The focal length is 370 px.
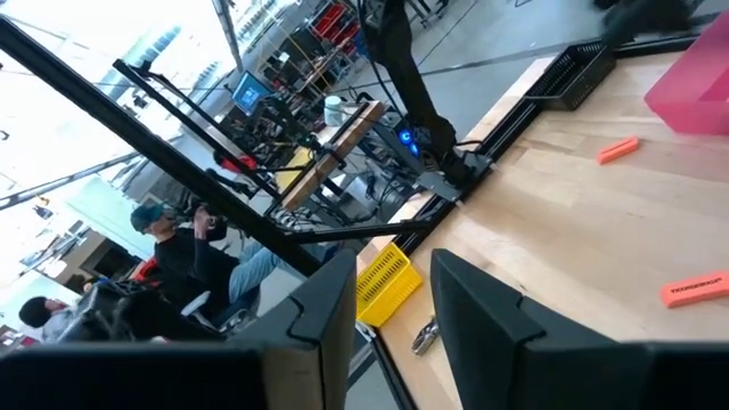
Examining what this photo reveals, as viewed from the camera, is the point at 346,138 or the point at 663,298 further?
the point at 346,138

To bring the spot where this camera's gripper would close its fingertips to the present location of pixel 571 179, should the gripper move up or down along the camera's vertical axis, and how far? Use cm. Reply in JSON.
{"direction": "up", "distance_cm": 5.6}

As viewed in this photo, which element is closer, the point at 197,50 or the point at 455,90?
the point at 455,90

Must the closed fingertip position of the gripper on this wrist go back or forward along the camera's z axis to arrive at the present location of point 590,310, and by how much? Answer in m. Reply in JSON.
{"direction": "forward", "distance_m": 0.336}

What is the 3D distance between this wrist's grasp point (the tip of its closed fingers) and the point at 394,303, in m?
0.63

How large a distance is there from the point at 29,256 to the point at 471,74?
17.901 ft

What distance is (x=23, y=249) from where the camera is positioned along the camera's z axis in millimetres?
4381

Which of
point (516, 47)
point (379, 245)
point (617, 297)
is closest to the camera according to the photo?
point (617, 297)

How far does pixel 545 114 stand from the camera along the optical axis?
2.582 ft

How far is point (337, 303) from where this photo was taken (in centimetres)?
7.3

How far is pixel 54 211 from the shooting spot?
175.44 inches

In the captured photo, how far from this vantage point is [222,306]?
2.33m

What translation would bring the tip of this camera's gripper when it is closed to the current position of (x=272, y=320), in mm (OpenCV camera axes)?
(-26, 2, -44)

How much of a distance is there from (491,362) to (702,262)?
47.0 cm

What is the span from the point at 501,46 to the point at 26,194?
5.13 metres

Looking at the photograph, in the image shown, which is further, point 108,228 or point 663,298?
point 108,228

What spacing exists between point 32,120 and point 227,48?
2032mm

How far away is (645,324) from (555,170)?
0.32 metres

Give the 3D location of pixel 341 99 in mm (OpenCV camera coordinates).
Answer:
(-131, -621, 2251)

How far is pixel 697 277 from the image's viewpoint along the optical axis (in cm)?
37.9

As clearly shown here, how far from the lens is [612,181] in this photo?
546 mm

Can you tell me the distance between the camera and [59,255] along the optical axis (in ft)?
14.86

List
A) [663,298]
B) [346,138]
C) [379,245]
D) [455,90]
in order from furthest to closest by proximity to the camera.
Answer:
1. [455,90]
2. [346,138]
3. [379,245]
4. [663,298]

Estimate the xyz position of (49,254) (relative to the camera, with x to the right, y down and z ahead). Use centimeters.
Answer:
(-382.6, 64.4, 448.6)

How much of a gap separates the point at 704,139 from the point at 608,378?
61.9 cm

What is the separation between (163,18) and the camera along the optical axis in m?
3.75

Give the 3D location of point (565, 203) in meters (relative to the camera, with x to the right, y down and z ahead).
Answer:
(0.321, 0.002, 0.584)
